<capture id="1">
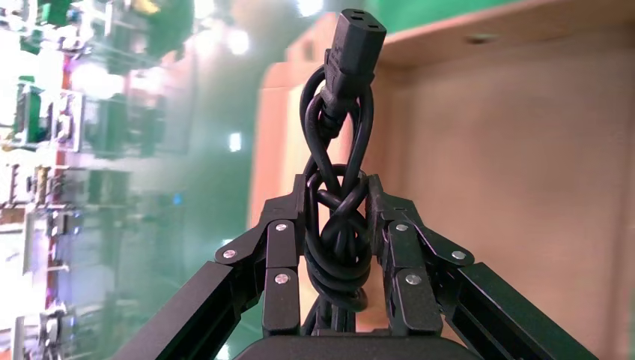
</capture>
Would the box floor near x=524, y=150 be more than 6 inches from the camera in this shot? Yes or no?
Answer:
yes
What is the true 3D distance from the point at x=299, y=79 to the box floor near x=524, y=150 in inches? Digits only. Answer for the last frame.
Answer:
10.1
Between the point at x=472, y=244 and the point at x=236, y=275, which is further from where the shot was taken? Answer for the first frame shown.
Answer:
point at x=472, y=244
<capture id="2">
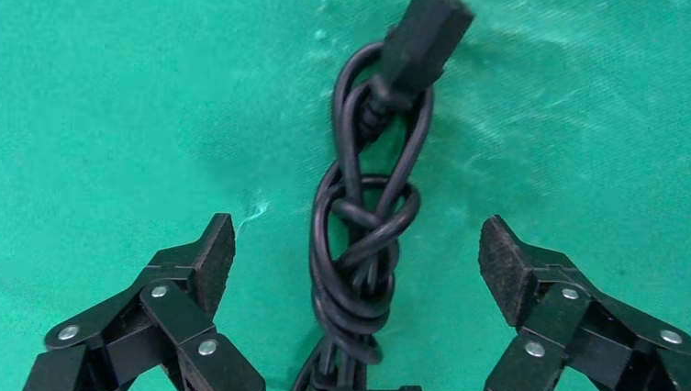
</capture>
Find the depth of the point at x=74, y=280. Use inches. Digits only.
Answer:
7.9
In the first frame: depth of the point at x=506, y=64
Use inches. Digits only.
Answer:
9.4
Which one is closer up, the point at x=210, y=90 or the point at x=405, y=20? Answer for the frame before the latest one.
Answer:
point at x=405, y=20
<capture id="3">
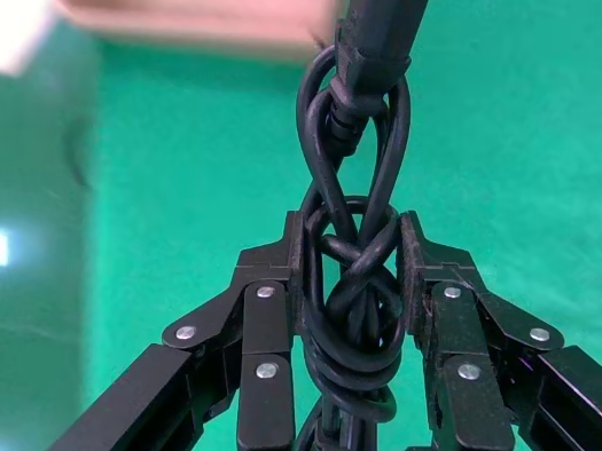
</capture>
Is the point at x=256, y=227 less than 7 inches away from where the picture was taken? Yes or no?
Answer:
no
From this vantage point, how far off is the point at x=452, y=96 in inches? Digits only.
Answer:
12.3
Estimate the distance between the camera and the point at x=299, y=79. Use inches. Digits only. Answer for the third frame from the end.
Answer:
15.5
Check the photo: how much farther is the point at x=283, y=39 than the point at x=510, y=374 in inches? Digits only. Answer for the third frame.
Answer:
8.1
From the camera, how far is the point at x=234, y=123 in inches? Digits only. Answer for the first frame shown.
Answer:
19.9
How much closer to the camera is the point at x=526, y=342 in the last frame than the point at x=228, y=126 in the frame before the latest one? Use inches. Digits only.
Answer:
2.8
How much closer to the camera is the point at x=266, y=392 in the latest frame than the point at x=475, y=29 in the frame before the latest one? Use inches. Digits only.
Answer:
2.7
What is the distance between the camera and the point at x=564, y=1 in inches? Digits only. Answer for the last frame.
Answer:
11.4
